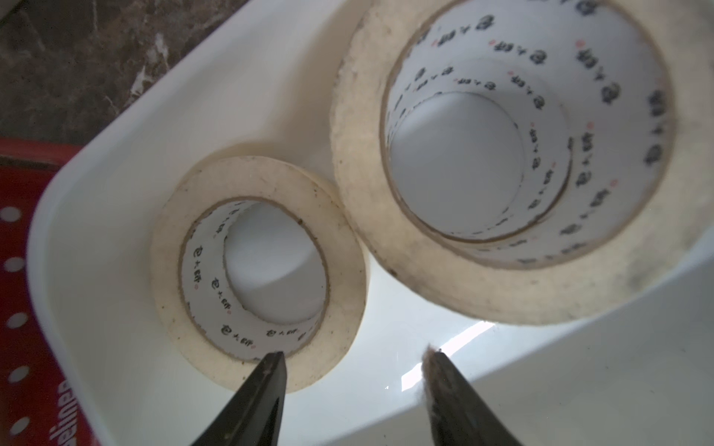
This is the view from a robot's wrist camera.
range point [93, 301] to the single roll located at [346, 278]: 12 cm
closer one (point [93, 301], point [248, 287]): point [93, 301]
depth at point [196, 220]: 13 cm
